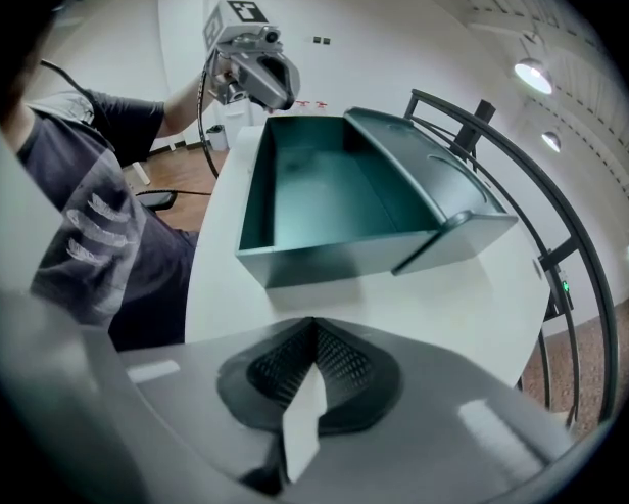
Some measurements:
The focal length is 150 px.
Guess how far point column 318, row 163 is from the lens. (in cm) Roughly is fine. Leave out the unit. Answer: 23
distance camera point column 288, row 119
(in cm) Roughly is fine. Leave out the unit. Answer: 20
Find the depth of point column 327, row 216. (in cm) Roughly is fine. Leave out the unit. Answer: 18
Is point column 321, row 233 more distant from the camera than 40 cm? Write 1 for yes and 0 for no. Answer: 0
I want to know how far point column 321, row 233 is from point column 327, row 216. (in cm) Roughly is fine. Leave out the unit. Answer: 3
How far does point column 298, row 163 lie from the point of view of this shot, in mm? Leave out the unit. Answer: 232
